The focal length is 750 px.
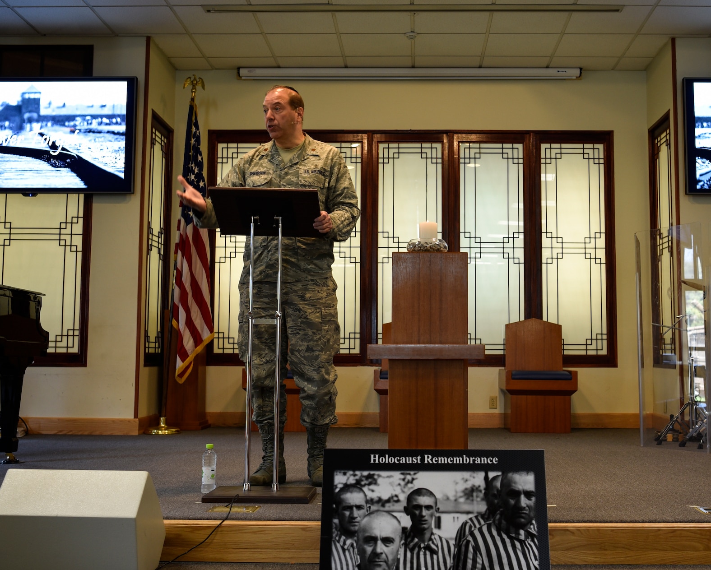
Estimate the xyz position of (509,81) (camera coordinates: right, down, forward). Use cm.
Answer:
(140, -185, 673)

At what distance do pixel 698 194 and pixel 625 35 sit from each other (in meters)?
1.41

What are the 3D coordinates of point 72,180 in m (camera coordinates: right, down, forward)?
(-2.25, -0.84, 6.06)

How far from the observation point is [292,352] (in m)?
3.17

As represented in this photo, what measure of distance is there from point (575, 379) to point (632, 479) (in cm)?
251

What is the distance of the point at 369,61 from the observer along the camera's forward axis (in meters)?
6.59

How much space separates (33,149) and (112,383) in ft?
6.47

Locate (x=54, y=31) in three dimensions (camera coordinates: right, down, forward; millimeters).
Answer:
(-2434, -2058, 6145)

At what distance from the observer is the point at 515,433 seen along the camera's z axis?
5976 mm

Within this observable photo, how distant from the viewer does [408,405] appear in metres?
3.28

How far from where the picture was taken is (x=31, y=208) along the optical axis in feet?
20.6

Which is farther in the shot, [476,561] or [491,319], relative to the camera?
[491,319]

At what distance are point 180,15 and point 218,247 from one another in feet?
6.57

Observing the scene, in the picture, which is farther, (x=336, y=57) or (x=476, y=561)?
(x=336, y=57)

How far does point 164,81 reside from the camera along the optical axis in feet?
21.7

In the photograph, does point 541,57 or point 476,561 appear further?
point 541,57

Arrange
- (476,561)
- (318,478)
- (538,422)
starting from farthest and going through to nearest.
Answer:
(538,422), (318,478), (476,561)

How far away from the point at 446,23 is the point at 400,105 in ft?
3.70

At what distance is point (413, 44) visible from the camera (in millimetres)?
6167

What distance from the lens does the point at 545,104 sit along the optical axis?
263 inches

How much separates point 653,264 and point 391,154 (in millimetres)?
2716

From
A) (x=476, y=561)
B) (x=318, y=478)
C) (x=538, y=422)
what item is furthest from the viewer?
(x=538, y=422)

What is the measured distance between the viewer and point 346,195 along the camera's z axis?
3253 millimetres
